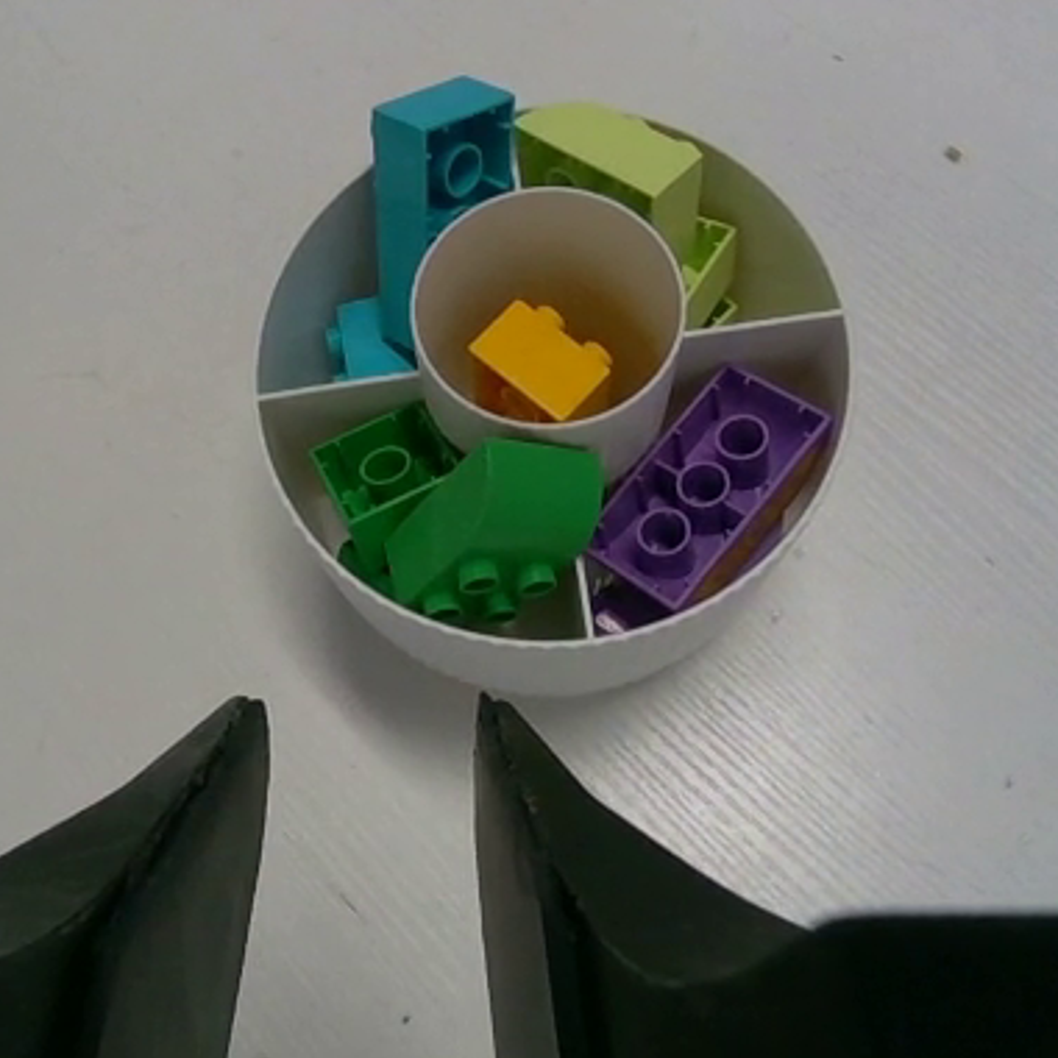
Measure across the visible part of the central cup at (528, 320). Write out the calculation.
Real size ~ 6.3 cm
Endpoints: (413, 297), (678, 352)
Apparent size = sqrt((678 - 413)**2 + (352 - 297)**2) = 271 px
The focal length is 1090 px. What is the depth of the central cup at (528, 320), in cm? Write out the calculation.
Distance = focal length * real size / apparent size = 1090 * 6.3 / 271 = 25.3 cm
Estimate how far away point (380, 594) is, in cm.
25.6
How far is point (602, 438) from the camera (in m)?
0.244
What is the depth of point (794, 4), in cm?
40.0
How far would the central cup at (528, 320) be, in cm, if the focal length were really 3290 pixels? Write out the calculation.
Distance = focal length * real size / apparent size = 3290 * 6.3 / 271 = 76.5 cm
